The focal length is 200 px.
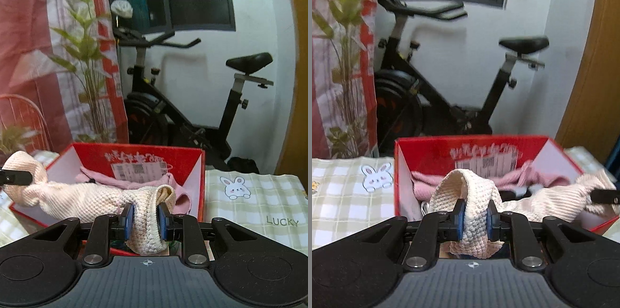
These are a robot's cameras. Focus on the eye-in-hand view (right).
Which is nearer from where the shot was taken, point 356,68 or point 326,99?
point 326,99

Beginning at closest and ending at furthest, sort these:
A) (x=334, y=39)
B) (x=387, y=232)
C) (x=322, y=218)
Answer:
(x=387, y=232) < (x=322, y=218) < (x=334, y=39)

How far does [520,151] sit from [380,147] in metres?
1.02

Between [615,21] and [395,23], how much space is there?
0.98 meters

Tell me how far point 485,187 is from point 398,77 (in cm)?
96.3

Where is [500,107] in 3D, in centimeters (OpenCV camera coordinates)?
(24.1, -32.3, 133.6)

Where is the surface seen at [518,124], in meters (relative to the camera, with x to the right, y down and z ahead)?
(0.389, -0.215, 1.407)

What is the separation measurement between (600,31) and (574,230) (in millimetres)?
754

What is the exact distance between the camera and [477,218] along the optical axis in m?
0.12

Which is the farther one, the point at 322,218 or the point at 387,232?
the point at 322,218

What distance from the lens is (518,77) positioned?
3.954ft

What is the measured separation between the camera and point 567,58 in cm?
77.4

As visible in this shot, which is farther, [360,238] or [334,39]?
[334,39]

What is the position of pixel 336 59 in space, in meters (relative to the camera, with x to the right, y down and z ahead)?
(-0.458, -0.329, 0.524)

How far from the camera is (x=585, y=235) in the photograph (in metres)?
0.07

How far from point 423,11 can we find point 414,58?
586 mm

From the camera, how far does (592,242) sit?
0.198 feet

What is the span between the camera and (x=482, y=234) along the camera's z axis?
12.7 centimetres

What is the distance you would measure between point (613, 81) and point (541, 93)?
516 mm

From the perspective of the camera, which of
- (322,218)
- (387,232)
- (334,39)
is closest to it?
(387,232)

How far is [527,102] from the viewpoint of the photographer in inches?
50.57

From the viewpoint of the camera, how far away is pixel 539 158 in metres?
0.40

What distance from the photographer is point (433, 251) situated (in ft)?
0.21
